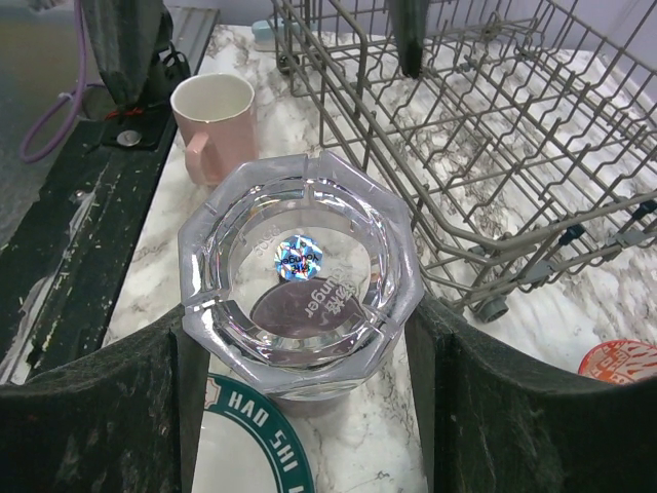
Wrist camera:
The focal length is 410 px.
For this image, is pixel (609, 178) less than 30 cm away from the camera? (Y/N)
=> N.
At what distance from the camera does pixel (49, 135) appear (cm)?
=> About 51 cm.
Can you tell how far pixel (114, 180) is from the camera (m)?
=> About 0.48 m.
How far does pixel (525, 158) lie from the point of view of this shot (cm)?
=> About 51 cm.
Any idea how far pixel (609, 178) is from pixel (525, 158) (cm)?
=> About 14 cm.
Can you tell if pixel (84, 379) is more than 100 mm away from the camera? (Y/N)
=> N.
